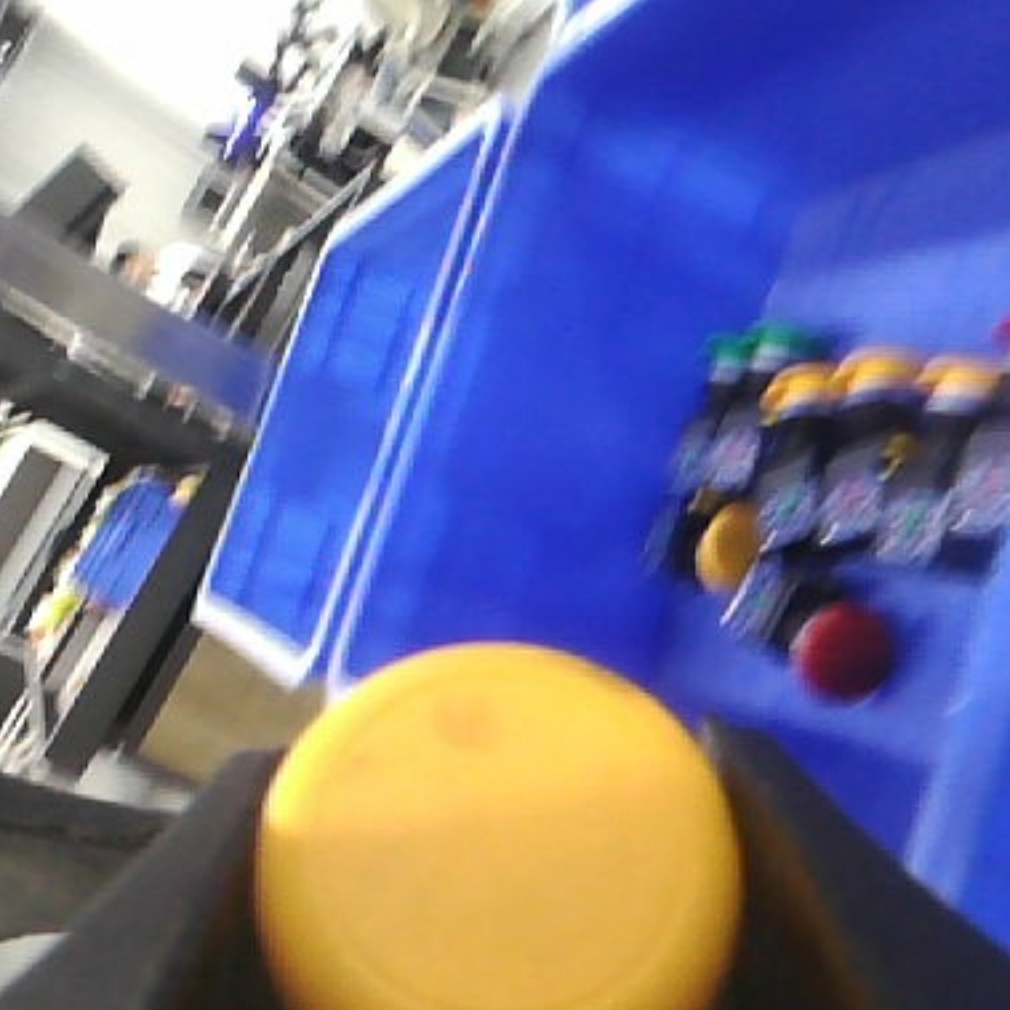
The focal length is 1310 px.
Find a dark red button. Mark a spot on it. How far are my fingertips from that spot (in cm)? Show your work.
Where the fingertips would meet: at (505, 838), depth ~ 11.7 cm
Dark red button: at (843, 648), depth ~ 50.3 cm
Ahead = object depth - fingertip depth = 50.3 - 11.7 = 38.6 cm
Right of the fingertips ~ 13.9 cm
Down from the fingertips ~ 3.3 cm
Total distance = sqrt(ahead**2 + right**2 + down**2) = sqrt(38.6**2 + 13.9**2 + 3.3**2) = 41.2 cm
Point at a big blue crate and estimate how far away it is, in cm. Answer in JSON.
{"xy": [275, 587], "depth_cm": 106.5}
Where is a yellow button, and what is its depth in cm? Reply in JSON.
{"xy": [499, 870], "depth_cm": 10.0}
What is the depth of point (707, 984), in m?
0.10
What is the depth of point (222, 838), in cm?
9.4
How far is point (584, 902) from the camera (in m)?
0.10
